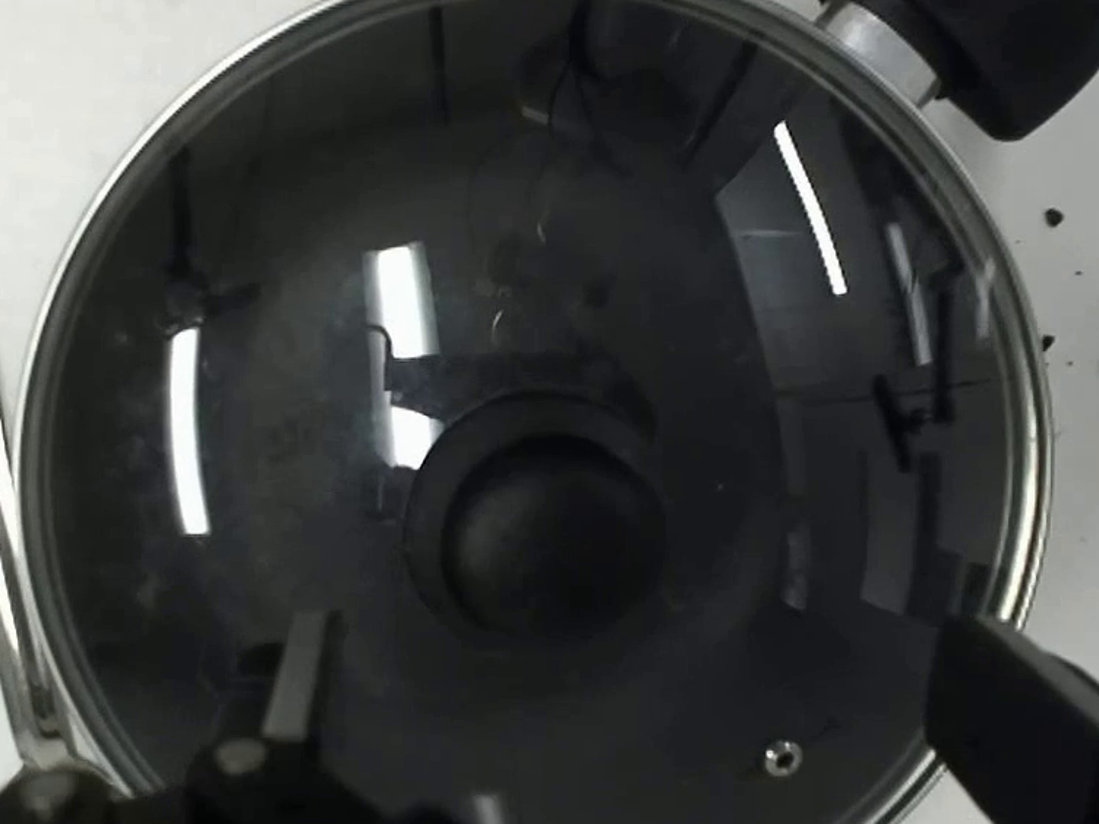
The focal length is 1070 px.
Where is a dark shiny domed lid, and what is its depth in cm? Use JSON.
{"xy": [717, 451], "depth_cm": 34.5}
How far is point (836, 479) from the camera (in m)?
0.33
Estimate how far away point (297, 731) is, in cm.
12.3
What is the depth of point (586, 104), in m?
0.30
